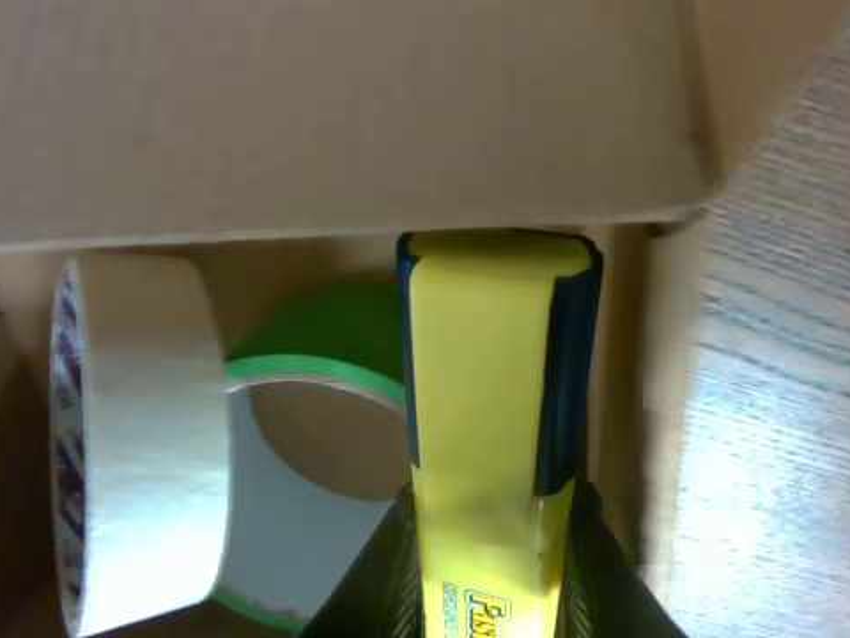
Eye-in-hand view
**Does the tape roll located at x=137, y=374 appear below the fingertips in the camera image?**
No

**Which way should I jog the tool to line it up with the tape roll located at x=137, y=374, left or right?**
Left

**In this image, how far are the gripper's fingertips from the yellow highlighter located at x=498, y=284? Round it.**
5 cm

